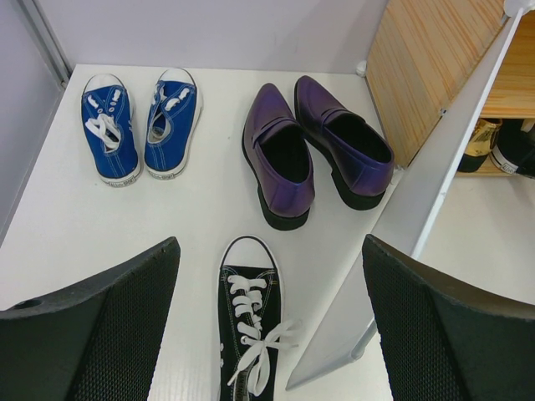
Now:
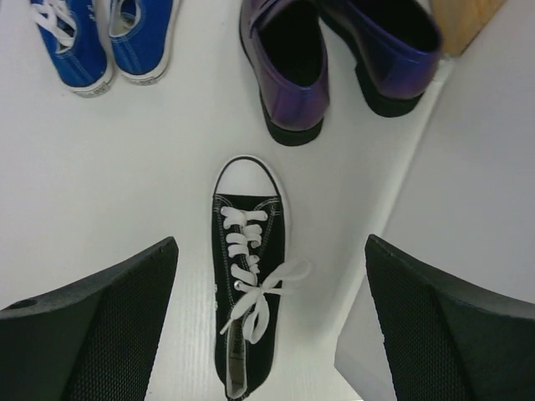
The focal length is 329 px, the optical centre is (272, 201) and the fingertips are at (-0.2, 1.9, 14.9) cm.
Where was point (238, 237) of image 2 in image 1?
[244, 299]
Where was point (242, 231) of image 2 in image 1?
[247, 295]
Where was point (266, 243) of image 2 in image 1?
[265, 307]
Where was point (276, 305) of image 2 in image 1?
[275, 359]
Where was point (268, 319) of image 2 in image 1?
[269, 373]
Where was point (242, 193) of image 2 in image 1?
[245, 264]
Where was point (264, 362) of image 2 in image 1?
out of view
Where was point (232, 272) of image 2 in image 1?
[239, 329]
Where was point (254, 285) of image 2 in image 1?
[258, 339]
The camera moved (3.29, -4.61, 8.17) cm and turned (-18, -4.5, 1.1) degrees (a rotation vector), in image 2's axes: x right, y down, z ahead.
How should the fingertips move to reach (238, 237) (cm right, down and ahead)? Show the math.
Same point in image 1: (244, 299)
Lens distortion: small
Corrected for the turn = (244, 299) rotated by (18, 4.5, -1.1) degrees = (272, 193)
Parallax in y = 193 - 237 = -44 px
Pixels from centre = 193 - 201 = -8 px
Depth = (focal length * move down - pixels from centre * move ahead) / parallax = (329 * (-4.61) - (-8) * 8.17) / (-44) = (-1516.69 - (-65.36)) / (-44) = -1451.33 / (-44) = 33.0 cm
Right of the camera = (x - centre x) * depth / focal length = (238 - 272) * 33.0 / 329 = -3.4 cm
Down from the camera = (y - centre y) * depth / focal length = (237 - 201) * 33.0 / 329 = 3.6 cm
Offset = (right, down, depth) - fingertips = (-3.4, 3.6, 33.0) - (-0.2, 1.9, 14.9) = (-3.2, 1.7, 18.1) cm
Is that point where the fingertips would close? no
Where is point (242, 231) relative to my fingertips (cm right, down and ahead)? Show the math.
Same point in image 1: (247, 295)
Lens distortion: small
Corrected for the turn = (247, 295) rotated by (18, 4.5, -1.1) degrees = (274, 189)
Parallax in y = 189 - 231 = -42 px
Pixels from centre = 189 - 201 = -12 px
Depth = (focal length * move down - pixels from centre * move ahead) / parallax = (329 * (-4.61) - (-12) * 8.17) / (-42) = (-1516.69 - (-98.04)) / (-42) = -1418.65 / (-42) = 33.8 cm
Right of the camera = (x - centre x) * depth / focal length = (242 - 272) * 33.8 / 329 = -3.1 cm
Down from the camera = (y - centre y) * depth / focal length = (231 - 201) * 33.8 / 329 = 3.1 cm
Offset = (right, down, depth) - fingertips = (-3.1, 3.1, 33.8) - (-0.2, 1.9, 14.9) = (-2.9, 1.2, 18.9) cm
Is that point where the fingertips would close? no
